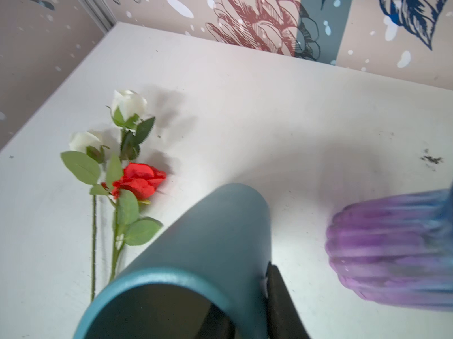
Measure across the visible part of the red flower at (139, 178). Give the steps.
True size ~ 5.1 cm
Endpoints: (138, 199), (140, 164)
Size in pixels = sqrt((140 - 138)**2 + (199 - 164)**2) = 35 px
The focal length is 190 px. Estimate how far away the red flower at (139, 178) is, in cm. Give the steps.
Distance from the camera = focal length * true size / size in pixels = 190 * 5.1 / 35 = 27.7 cm
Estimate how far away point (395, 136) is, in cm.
31.3
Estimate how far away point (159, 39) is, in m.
0.482
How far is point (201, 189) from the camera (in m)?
0.319
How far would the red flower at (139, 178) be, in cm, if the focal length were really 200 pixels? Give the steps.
Distance from the camera = focal length * true size / size in pixels = 200 * 5.1 / 35 = 29.1 cm
